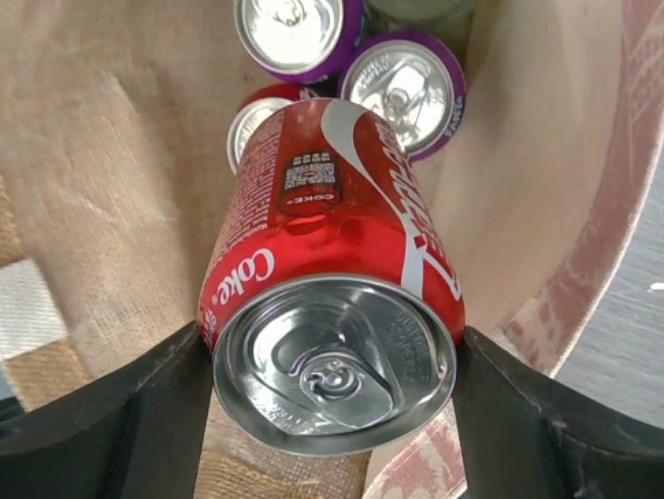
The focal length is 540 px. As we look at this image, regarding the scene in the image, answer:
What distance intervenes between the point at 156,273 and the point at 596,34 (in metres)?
0.219

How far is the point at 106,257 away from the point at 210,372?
0.145m

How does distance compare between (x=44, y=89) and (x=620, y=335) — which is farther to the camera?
(x=620, y=335)

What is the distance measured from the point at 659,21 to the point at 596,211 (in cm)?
5.2

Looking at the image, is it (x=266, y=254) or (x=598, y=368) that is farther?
(x=598, y=368)

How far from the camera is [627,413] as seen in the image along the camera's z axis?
1.343 feet

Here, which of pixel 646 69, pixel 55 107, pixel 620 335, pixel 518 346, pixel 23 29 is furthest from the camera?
pixel 620 335

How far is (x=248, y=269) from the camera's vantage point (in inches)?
4.53

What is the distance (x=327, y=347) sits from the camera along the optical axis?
0.376 feet

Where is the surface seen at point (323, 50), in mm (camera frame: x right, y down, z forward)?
(-4, -95, 260)

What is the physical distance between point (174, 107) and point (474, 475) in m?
0.255

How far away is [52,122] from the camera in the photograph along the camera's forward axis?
23.1cm

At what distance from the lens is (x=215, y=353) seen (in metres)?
0.116

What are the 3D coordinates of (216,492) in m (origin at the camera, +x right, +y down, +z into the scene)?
(-0.047, 0.099, 0.214)

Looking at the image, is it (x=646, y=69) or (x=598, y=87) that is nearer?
(x=646, y=69)

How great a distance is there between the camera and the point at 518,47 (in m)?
0.251

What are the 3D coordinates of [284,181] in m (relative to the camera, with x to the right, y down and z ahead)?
(-0.012, -0.017, 0.133)

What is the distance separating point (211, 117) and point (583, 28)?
8.61 inches

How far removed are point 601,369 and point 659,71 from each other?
0.326m

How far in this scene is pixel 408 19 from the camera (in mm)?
251

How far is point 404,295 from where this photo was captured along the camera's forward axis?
0.362ft

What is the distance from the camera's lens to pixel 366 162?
5.43 inches

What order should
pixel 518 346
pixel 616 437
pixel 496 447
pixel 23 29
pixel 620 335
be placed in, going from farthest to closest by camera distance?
pixel 620 335 → pixel 23 29 → pixel 518 346 → pixel 496 447 → pixel 616 437
